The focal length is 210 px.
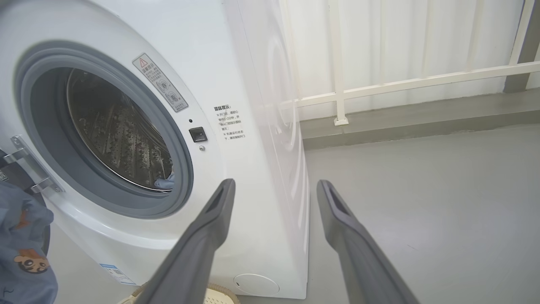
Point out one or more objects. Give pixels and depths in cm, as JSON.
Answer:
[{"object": "white railing", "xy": [382, 85], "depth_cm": 90.0}]

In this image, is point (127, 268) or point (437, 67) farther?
point (437, 67)

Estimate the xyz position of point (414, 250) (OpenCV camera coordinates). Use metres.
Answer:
(0.367, 0.250, 0.502)

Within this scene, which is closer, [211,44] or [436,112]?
[211,44]

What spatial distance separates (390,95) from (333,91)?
299mm

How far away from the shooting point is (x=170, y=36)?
21.6 cm

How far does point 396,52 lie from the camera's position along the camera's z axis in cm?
88.6

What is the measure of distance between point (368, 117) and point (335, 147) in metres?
0.241

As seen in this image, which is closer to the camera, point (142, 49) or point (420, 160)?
point (142, 49)

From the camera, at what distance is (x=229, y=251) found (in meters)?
0.399

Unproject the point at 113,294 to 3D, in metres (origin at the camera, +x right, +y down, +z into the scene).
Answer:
(-0.471, 0.438, 0.601)

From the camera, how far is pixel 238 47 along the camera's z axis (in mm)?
222

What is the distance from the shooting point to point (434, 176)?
0.694 m

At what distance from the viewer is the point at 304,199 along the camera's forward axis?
1.914 ft

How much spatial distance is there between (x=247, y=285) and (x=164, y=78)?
1.460 feet

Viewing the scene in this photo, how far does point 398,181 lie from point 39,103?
3.138ft

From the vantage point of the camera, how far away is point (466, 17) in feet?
2.542

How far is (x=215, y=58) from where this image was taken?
0.220m
